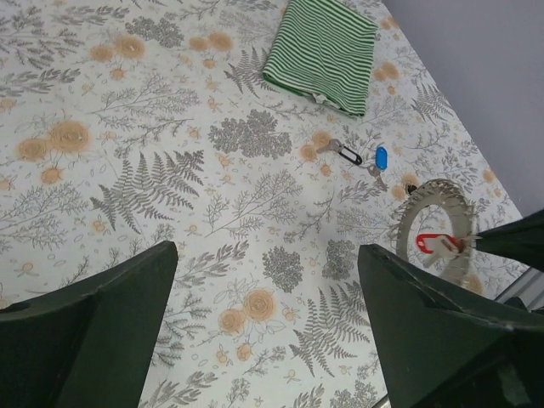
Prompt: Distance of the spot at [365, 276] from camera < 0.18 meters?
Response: Yep

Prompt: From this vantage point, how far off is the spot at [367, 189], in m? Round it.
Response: 0.55 meters

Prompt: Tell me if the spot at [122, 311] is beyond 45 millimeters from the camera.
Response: Yep

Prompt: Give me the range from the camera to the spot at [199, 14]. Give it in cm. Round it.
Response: 55 centimeters

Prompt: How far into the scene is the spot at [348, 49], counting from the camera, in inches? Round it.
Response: 25 inches

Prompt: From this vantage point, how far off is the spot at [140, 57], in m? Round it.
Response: 0.48 meters

